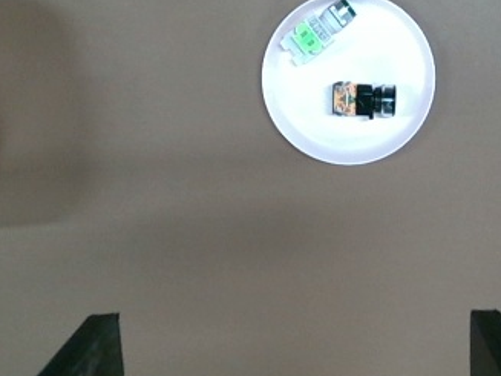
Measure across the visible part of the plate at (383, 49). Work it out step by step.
Physical size ≈ 18.4 cm
Edges: (262, 78), (434, 78)
Size in pixels = 434 - 262 = 172 px
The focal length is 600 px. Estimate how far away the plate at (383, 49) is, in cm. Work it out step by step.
Depth = focal length × physical size / size in pixels = 600 × 18.4 / 172 = 64.2 cm
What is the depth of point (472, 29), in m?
0.639
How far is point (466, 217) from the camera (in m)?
0.656
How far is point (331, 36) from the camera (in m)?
0.620
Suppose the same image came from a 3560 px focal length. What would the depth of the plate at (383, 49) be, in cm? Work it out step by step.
Depth = focal length × physical size / size in pixels = 3560 × 18.4 / 172 = 380.8 cm
